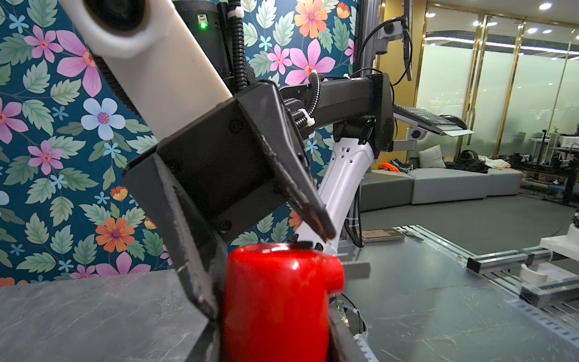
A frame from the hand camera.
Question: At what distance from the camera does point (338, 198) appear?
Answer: about 400 millimetres

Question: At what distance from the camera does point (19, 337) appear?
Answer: about 405 millimetres

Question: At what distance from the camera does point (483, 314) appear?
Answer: about 515 millimetres

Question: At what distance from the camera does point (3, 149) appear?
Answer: about 508 millimetres

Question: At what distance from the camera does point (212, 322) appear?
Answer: about 78 millimetres

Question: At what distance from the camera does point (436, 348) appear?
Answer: about 430 millimetres

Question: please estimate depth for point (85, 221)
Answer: about 577 millimetres

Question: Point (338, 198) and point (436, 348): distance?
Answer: about 297 millimetres

